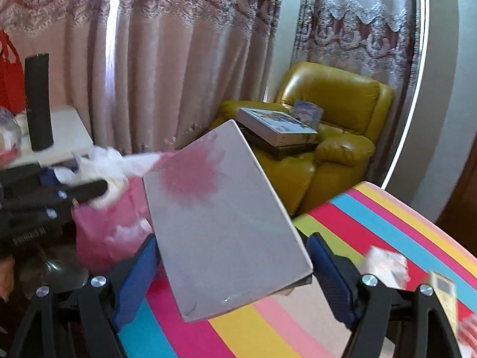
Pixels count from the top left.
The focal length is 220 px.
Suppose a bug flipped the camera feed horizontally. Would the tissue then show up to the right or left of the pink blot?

right

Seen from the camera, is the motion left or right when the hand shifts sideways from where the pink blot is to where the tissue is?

left

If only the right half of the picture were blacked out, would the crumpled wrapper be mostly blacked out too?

yes

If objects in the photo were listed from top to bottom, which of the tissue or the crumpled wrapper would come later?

the crumpled wrapper

